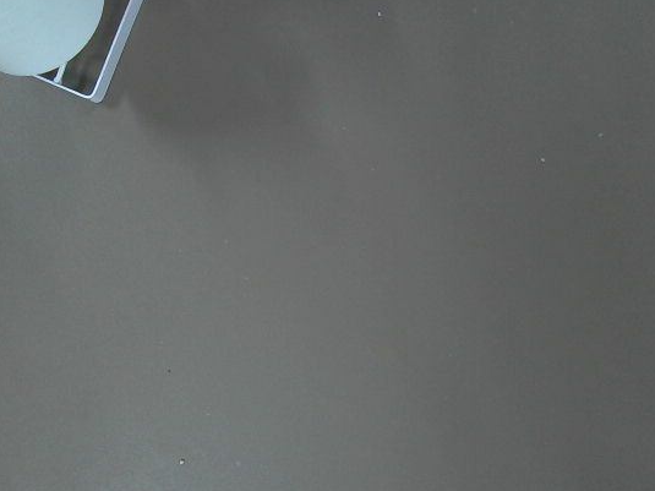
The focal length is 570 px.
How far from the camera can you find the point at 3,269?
369 mm

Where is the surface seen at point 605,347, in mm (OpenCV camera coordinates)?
(178, 65, 370)

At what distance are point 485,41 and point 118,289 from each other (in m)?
0.28

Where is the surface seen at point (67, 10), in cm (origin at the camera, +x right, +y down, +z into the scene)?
(-12.1, -11.0, 26.3)

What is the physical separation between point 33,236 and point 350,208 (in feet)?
0.68

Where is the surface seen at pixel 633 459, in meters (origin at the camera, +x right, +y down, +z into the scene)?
(0.199, 0.140, 0.374)

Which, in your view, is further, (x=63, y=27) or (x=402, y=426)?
(x=402, y=426)

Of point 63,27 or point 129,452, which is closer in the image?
point 63,27

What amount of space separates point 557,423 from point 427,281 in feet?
0.41

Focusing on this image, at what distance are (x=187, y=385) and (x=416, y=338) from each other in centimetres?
15.3

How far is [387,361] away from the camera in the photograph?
14.62 inches

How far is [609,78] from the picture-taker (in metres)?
0.36

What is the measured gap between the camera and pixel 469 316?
370 millimetres

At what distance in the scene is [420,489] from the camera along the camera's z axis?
0.38 m

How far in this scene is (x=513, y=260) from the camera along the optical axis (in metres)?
0.37

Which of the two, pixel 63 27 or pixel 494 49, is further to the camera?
pixel 494 49

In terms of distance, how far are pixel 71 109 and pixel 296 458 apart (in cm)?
27.1

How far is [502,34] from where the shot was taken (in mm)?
361

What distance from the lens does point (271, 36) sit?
0.36 metres

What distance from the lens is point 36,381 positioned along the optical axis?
1.222ft

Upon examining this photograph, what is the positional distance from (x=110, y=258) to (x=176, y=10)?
165 mm
